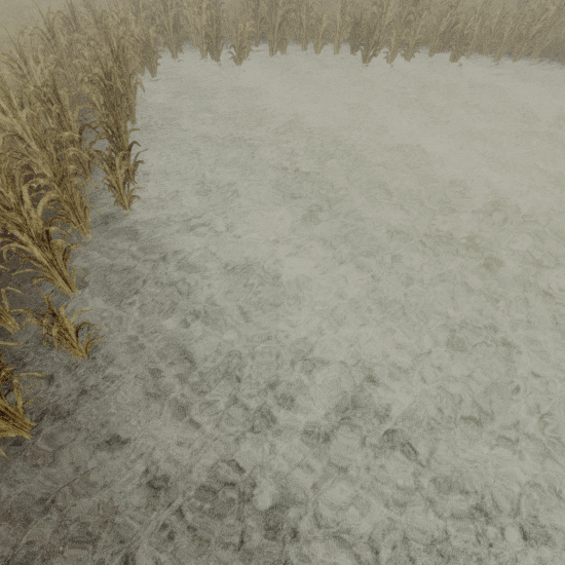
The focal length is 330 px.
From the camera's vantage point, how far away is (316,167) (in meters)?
7.51

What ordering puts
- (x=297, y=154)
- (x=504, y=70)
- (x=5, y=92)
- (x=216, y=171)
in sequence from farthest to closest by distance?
(x=504, y=70)
(x=297, y=154)
(x=216, y=171)
(x=5, y=92)

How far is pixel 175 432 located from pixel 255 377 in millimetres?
1114

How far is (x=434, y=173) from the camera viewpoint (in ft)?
25.3

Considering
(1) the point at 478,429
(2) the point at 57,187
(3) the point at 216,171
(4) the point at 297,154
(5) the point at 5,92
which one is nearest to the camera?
(1) the point at 478,429

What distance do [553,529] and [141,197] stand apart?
743 centimetres

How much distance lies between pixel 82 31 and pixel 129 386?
9.84 meters

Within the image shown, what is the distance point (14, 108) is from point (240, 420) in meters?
6.10

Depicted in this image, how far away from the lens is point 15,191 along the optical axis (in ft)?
15.7

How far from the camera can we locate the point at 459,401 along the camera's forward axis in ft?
13.7

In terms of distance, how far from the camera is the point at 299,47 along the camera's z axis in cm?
1236

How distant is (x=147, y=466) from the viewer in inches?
133

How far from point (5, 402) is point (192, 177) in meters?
5.15

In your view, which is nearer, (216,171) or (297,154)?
(216,171)

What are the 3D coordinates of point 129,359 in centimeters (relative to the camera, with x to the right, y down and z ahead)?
(-197, 99, 413)

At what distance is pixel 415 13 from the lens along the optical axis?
38.0 ft

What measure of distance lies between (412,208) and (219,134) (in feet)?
16.2

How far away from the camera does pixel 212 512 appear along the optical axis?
3.17 m

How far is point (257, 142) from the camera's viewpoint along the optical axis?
806cm

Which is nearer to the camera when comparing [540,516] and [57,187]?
[540,516]

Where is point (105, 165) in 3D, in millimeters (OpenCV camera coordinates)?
(-2809, -1837, 5104)

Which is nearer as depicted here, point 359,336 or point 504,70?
point 359,336

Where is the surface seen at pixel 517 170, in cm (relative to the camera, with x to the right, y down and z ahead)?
(547, -262, 801)
